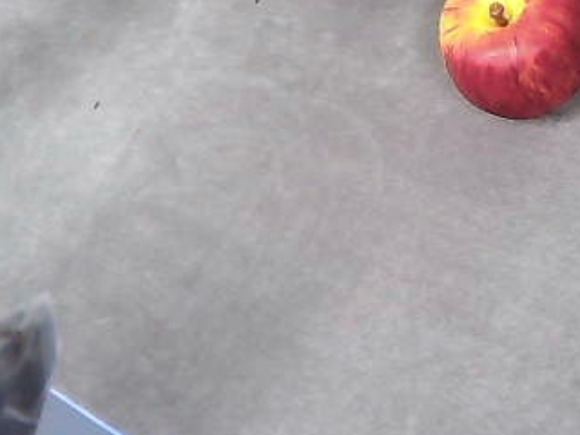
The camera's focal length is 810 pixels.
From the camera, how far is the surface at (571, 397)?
Roughly 33.8 centimeters from the viewpoint.
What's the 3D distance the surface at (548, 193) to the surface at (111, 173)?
Close to 25.6 centimeters.
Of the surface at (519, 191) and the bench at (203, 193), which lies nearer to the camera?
The surface at (519, 191) is in front.
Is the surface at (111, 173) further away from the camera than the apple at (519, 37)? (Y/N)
Y
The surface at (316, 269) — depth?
Depth: 41.1 centimeters.
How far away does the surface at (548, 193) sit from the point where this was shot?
The surface at (548, 193) sits about 37.9 centimeters away.
